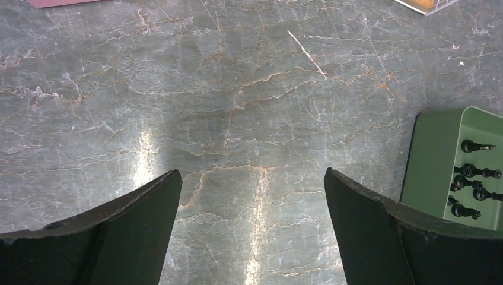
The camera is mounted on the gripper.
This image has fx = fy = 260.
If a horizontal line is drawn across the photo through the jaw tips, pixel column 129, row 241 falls below it.
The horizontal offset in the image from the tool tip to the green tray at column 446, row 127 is 218 millimeters to the right.
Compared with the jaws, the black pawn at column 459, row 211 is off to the right.
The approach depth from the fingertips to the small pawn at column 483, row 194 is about 88 millimeters.
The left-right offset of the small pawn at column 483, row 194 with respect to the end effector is 319 millimeters to the right.
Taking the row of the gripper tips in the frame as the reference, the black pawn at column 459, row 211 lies below it.
